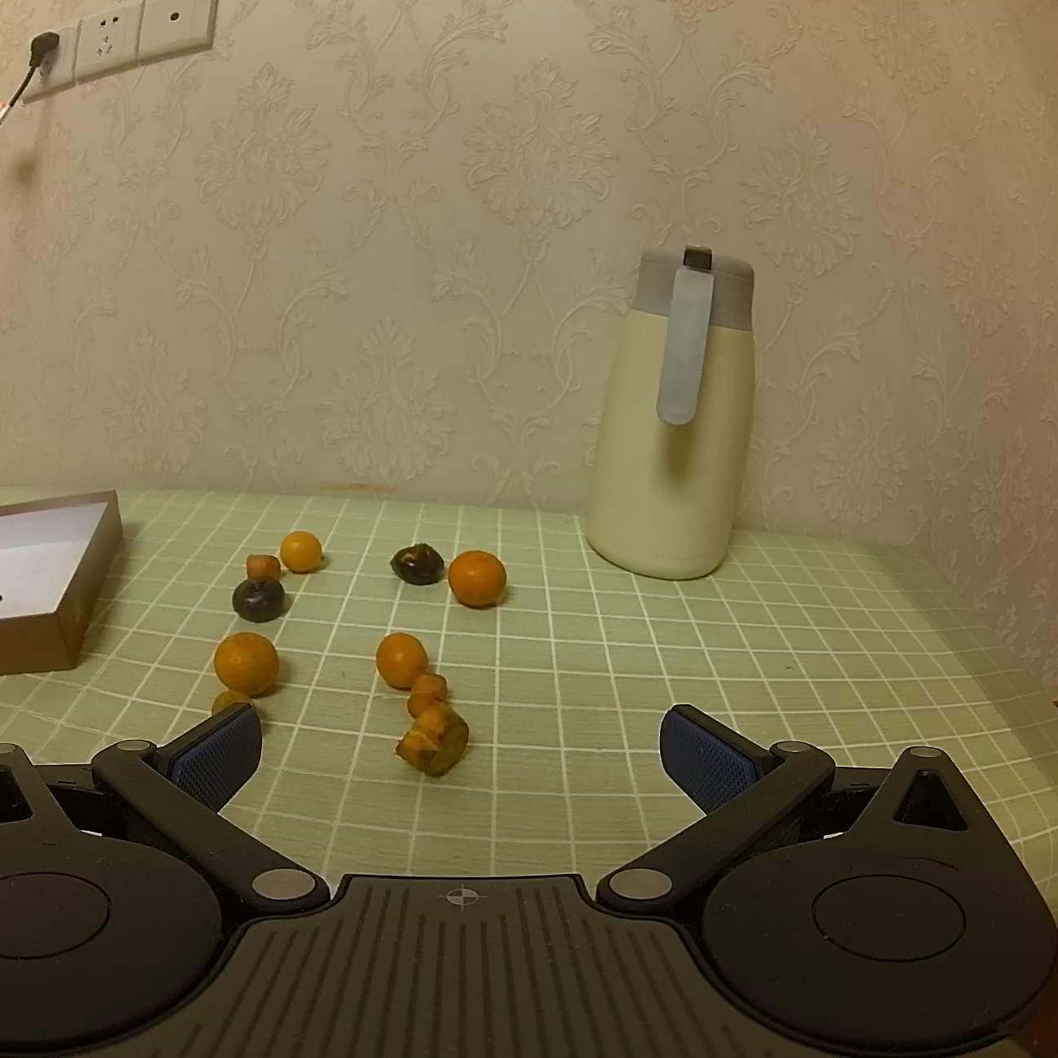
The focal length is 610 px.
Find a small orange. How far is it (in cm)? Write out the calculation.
Pixel: (478, 578)
Edges: (448, 579), (505, 579)
Apparent span = 505 - 448 = 57 px
Real span: about 4.2 cm
Distance = focal length * real span / apparent span = 610 * 4.2 / 57 = 44.9 cm
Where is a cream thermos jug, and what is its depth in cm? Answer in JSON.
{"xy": [677, 402], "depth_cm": 38.6}
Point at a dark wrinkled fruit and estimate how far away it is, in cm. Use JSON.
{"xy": [257, 601], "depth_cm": 41.4}
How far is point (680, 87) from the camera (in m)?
0.415
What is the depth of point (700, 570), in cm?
49.8
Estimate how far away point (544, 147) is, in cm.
45.9
